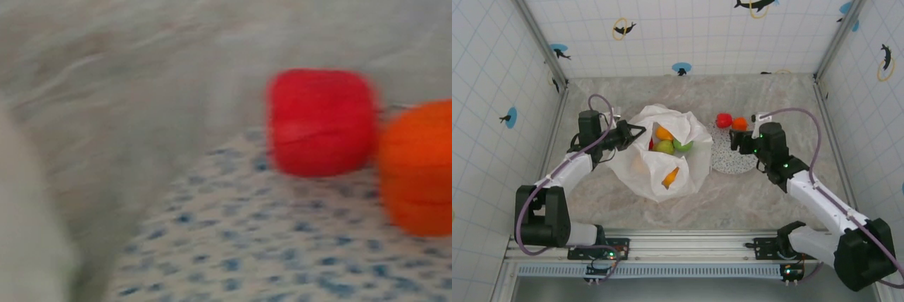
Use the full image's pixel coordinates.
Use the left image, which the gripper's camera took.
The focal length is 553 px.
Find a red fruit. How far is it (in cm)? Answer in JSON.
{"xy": [321, 122], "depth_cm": 26.7}
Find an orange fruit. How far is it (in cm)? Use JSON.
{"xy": [440, 167], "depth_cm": 23.5}
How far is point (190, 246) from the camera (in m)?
0.306
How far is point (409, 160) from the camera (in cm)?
24.2
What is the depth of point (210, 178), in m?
0.324
